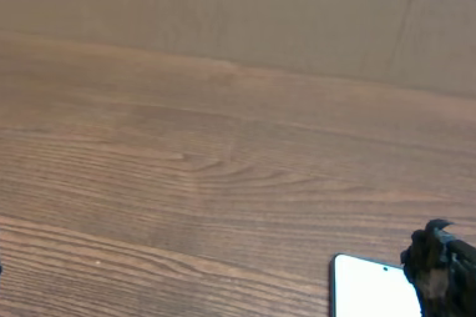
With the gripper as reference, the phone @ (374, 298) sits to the right.
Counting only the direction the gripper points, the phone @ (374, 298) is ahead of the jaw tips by twelve centimetres.
